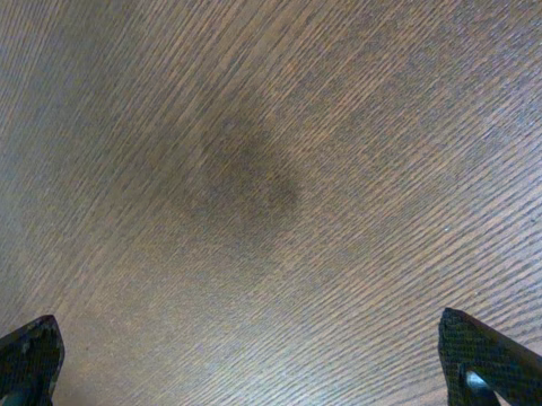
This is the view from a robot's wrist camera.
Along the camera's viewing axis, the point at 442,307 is 16.6 centimeters out.
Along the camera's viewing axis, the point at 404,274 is 16.6 centimeters out.
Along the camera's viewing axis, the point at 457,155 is 14.9 centimeters out.
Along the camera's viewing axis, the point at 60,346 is 8.6 centimeters out.
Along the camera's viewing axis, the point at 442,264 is 16.1 centimeters out.
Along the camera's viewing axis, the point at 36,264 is 22.7 centimeters out.
